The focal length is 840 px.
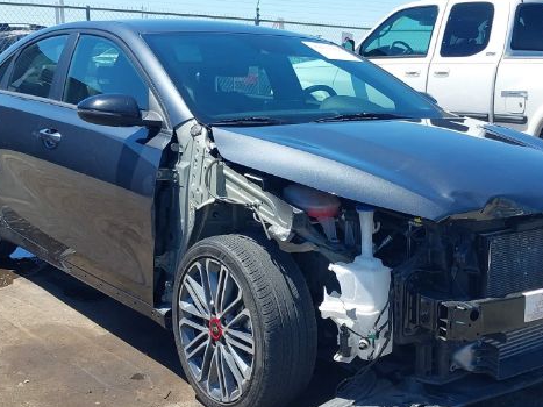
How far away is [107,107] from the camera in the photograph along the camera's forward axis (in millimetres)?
3939

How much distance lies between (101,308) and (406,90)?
2.32 metres

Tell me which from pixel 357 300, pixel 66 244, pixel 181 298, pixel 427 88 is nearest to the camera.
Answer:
pixel 357 300

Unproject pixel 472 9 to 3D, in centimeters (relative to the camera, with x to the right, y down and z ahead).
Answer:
(202, -194, 839)

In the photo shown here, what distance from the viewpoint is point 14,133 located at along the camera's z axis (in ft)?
17.2

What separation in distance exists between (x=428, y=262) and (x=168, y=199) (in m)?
1.32

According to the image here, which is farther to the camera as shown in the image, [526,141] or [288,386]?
[526,141]

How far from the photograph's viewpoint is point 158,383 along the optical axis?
415cm

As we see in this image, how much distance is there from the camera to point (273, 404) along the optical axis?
3.52 m

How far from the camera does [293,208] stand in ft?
11.2

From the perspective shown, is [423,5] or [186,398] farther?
[423,5]

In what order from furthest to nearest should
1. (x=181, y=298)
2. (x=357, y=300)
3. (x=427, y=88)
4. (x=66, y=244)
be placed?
1. (x=427, y=88)
2. (x=66, y=244)
3. (x=181, y=298)
4. (x=357, y=300)

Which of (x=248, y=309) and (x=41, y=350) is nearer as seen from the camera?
(x=248, y=309)

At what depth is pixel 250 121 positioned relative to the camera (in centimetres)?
399

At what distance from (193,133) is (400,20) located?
18.6 ft

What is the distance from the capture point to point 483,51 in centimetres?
813

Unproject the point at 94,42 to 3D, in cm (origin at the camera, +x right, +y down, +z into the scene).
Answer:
(-100, -91, 474)

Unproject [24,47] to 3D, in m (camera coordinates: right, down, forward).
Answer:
(-1.64, -1.04, 5.55)

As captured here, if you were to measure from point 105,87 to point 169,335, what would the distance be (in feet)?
4.80

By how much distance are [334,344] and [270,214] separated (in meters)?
0.65

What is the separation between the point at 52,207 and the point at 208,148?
1487 millimetres

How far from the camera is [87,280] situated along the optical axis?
466cm

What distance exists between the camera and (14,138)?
17.2ft
